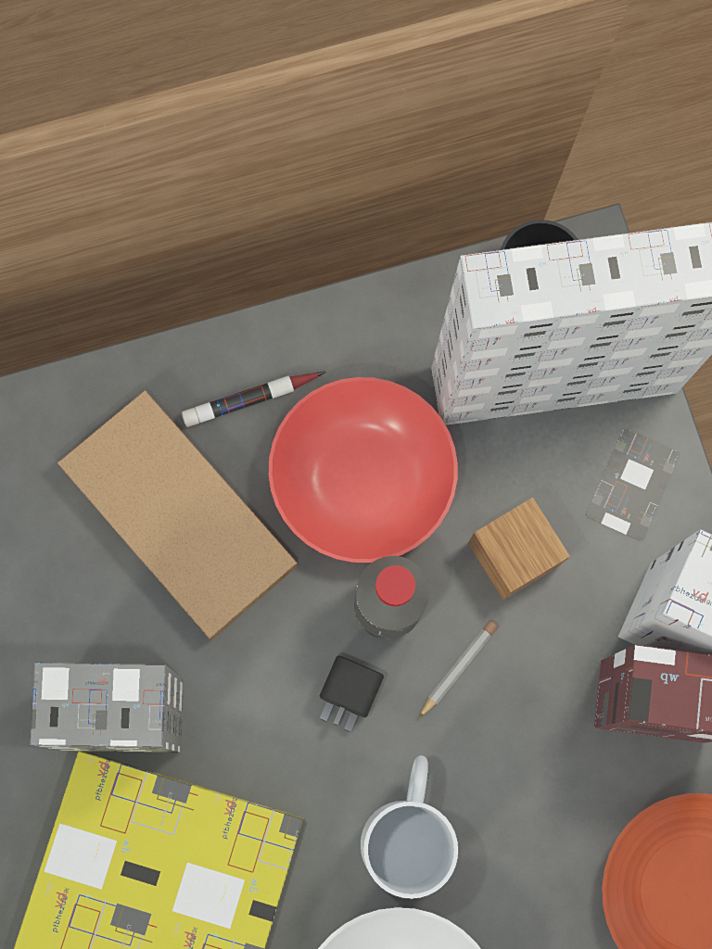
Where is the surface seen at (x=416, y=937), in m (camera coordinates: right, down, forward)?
(0.049, 0.375, 1.308)

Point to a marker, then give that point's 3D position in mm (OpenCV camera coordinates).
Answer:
(246,398), at (-94, -65, 1390)

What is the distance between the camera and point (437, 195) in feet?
5.280

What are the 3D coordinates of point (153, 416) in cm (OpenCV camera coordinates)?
(-17.2, -4.9, 137.3)

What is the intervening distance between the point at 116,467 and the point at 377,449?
0.733ft

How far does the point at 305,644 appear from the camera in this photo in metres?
1.365

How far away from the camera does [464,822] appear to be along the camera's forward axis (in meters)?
1.339

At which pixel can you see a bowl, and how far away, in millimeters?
(362,469), 1390 millimeters

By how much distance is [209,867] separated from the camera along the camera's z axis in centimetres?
127.0

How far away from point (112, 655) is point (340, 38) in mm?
1076

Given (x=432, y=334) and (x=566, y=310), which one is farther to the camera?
(x=432, y=334)

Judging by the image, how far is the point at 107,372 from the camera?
1.406 metres

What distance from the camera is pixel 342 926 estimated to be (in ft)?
4.178

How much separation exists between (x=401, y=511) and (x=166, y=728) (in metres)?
0.294

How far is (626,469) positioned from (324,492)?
0.261m

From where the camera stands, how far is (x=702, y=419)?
2043 millimetres

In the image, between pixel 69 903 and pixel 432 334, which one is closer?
pixel 69 903

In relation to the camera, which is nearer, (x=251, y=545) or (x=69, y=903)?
(x=69, y=903)

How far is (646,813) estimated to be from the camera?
132.0 cm
